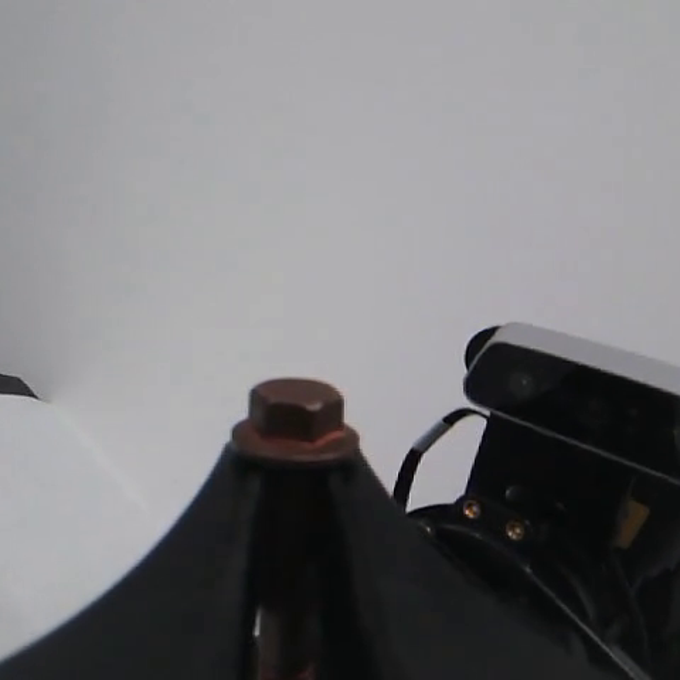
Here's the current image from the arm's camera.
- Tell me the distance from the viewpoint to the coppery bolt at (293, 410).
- Roughly 10.4 cm
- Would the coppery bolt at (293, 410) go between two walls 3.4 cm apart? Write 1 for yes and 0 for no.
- 1
